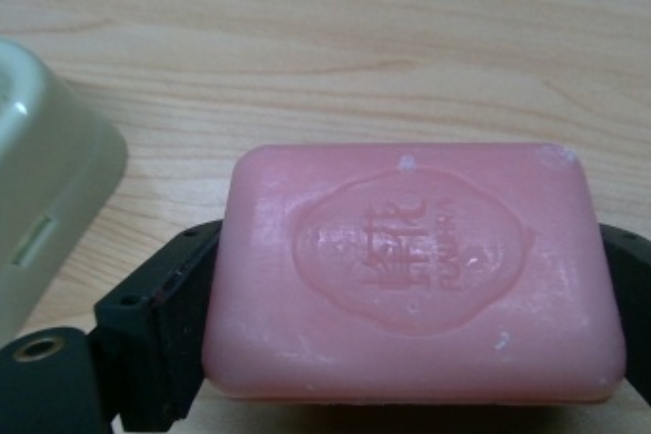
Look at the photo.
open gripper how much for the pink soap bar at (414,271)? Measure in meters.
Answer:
It measures about 0.047m.
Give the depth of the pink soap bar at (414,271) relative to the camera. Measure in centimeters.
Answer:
Maybe 7.1cm.
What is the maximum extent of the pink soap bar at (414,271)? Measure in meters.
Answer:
Probably 0.069m.
